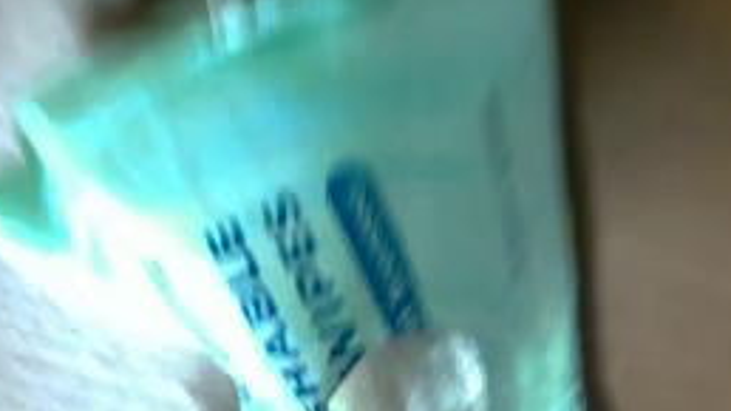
[request] Depth to the point at (500, 191), please. Use m. Just the number.
[reply] 0.120
[request] Does the point at (602, 35) lie farther from the camera than the point at (49, 310)?
[reply] no
[request] Depth to the point at (602, 131), please. Use m. Just the number.
[reply] 0.126
[request] distance camera the point at (531, 196)
Use m. Just the number.
[reply] 0.124
[request] distance from camera to the point at (585, 194) in m? Just the number.
[reply] 0.130
[request] Give me the direct distance from the point at (602, 35) to the point at (531, 196). Use m. Just the number.
[reply] 0.023
[request] At what distance from the camera does the point at (684, 162) appear in m? Just the number.
[reply] 0.127
